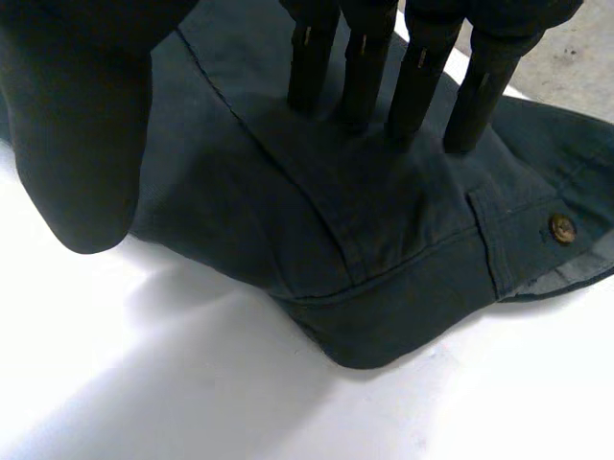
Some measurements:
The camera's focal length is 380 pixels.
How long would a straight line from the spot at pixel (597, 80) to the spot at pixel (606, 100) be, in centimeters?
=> About 3.0cm, straight-line.
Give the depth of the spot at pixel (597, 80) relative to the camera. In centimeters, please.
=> Its depth is about 52.5cm.
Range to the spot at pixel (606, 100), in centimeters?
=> 52.6cm from the camera.
